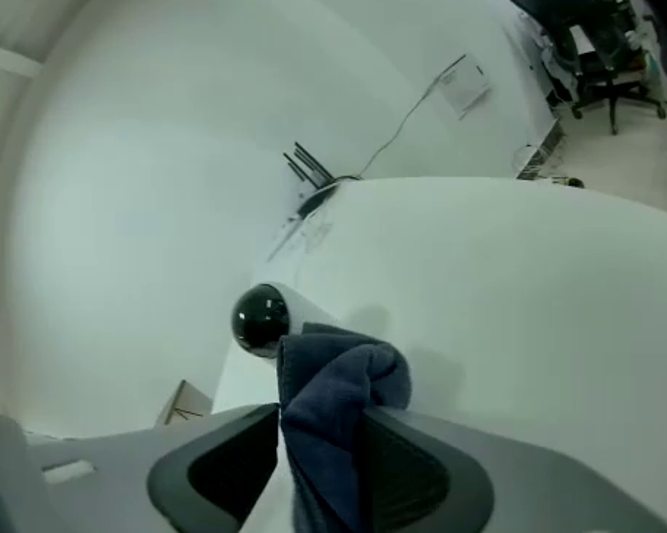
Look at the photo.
the surface at x=326, y=230 z-depth (inches)	21.5
the surface at x=454, y=322 distance from lens (inches)	5.6
closer to viewer the surface at x=250, y=254 vs the surface at x=427, y=334	surface at x=427, y=334
camera-to-surface at x=126, y=240 distance (inches)	34.1
camera-nearest of the surface at x=233, y=267 and the surface at x=233, y=160	surface at x=233, y=160
